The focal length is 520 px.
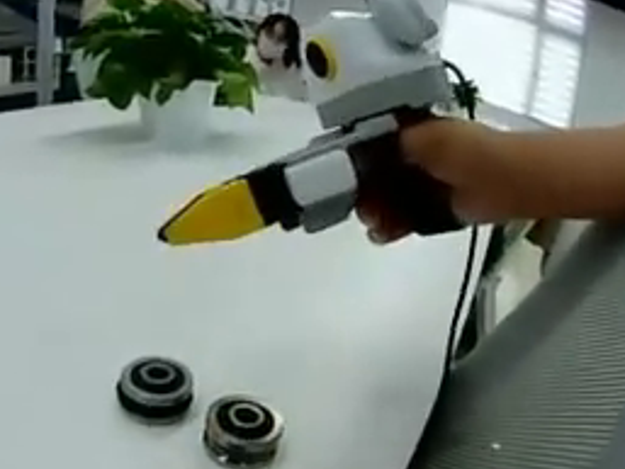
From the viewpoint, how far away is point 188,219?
0.829 feet

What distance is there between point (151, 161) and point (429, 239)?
1.447 feet

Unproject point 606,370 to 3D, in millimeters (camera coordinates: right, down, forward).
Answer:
(162, 60, 238)

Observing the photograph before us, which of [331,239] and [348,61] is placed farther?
[331,239]

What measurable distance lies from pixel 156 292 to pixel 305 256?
18.1 cm

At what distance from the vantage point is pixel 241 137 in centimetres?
112.4

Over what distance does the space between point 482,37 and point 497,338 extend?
5691 mm

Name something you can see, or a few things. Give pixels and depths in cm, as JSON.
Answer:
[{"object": "wheels", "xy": [159, 392], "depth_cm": 26.1}]

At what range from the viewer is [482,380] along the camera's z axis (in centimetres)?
35.4

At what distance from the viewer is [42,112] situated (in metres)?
1.159

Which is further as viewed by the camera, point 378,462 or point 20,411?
point 378,462

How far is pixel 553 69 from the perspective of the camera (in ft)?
16.532

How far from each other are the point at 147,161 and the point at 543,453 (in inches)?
28.16

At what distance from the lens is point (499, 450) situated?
26.3 centimetres

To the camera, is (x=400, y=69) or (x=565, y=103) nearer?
(x=400, y=69)

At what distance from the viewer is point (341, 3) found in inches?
213.43

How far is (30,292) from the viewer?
0.358m

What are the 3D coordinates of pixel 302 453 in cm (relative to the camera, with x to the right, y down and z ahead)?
(-0.2, 12.0, 26.8)
